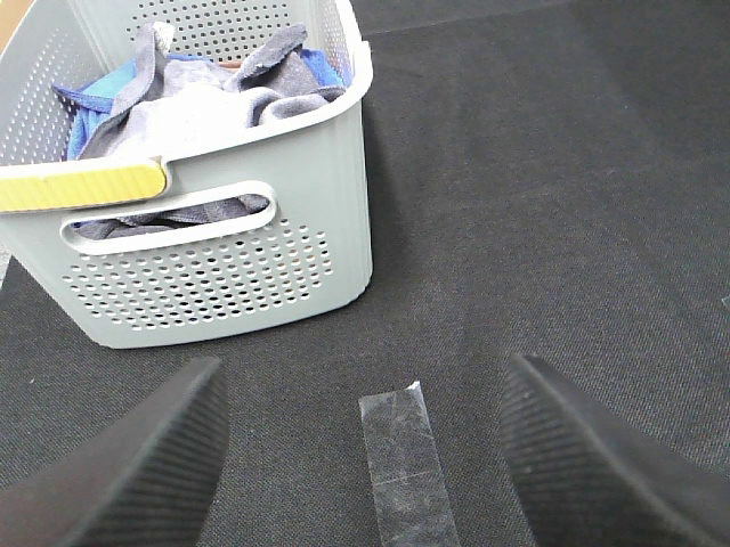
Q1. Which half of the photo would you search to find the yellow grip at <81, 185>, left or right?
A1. left

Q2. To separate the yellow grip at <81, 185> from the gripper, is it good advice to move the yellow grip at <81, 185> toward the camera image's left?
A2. yes

